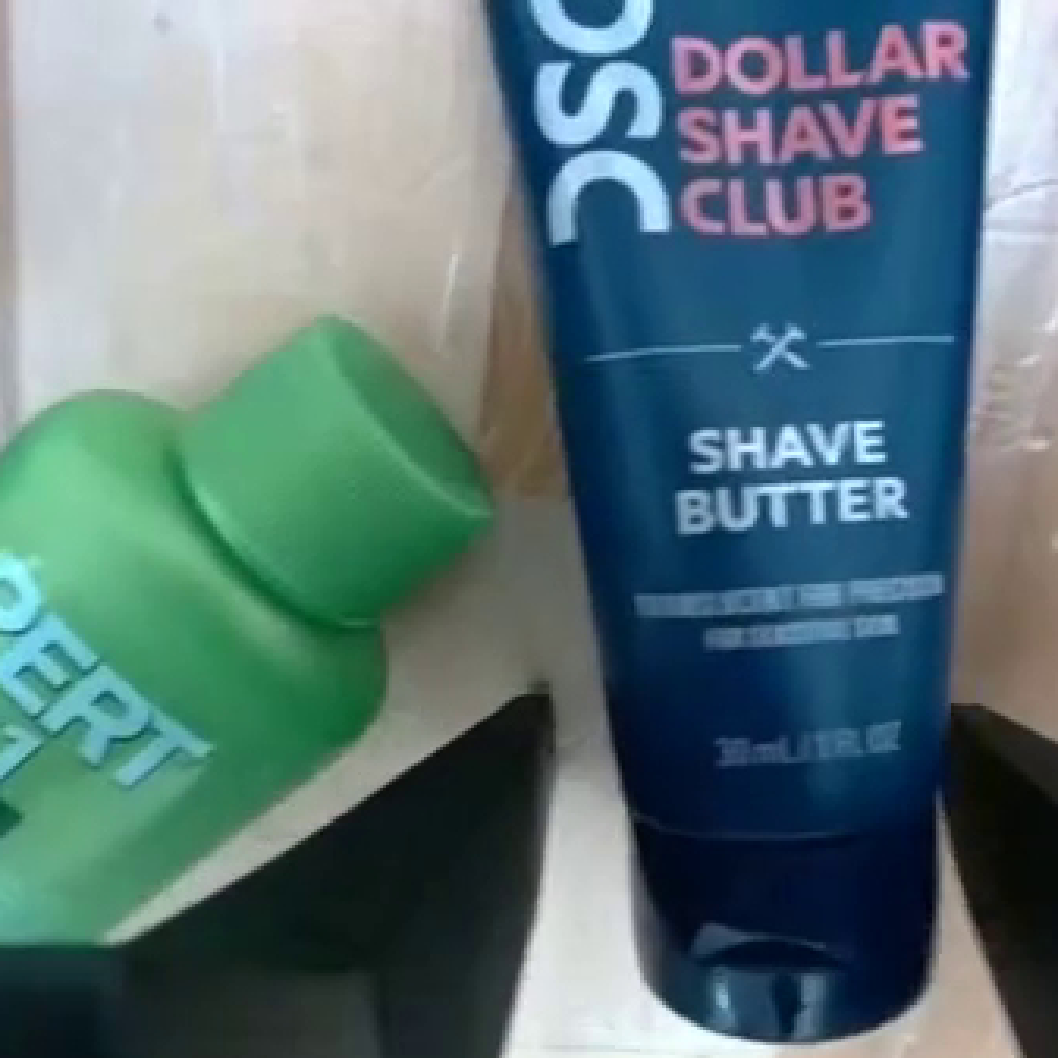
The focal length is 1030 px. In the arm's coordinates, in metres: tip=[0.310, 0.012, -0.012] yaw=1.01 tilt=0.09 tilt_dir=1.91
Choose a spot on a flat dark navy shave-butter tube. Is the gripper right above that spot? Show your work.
Flat dark navy shave-butter tube: pixel (739, 472)
Where the gripper would land: (754, 751)
Offset right in the picture ≈ -0.005 m
Offset up in the picture ≈ 0.035 m
Picture right, in the arm's axes = (cos(yaw), sin(yaw)) = (cos(1.01), sin(1.01)) = (0.532, 0.847)
Picture up, in the arm's axes = (-sin(yaw), cos(yaw)) = (-0.847, 0.532)
Move = offset right × picture right + offset up × picture up = -0.005 × (0.532, 0.847) + 0.035 × (-0.847, 0.532) = (-0.032, 0.014) m
Target = tip + move = (0.310, 0.012) + (-0.032, 0.014) = (0.278, 0.026) m
Length of the move = √((-0.032)² + 0.014²) = 0.035 m
Lined up (within 0.02 m)? 0.035 ≥ 0.02, so no
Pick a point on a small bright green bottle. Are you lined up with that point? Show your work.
Small bright green bottle: pixel (26, 679)
Where the gripper would land: (754, 751)
Offset right in the picture ≈ -0.060 m
Offset up in the picture ≈ 0.019 m
Picture right, in the arm's axes = (cos(yaw), sin(yaw)) = (cos(1.01), sin(1.01)) = (0.532, 0.847)
Picture up, in the arm's axes = (-sin(yaw), cos(yaw)) = (-0.847, 0.532)
Move = offset right × picture right + offset up × picture up = -0.060 × (0.532, 0.847) + 0.019 × (-0.847, 0.532) = (-0.048, -0.041) m
Target = tip + move = (0.310, 0.012) + (-0.048, -0.041) = (0.262, -0.029) m
Length of the move = √((-0.048)² + (-0.041)²) = 0.063 m
Lined up (within 0.02 m)? 0.063 ≥ 0.02, so no
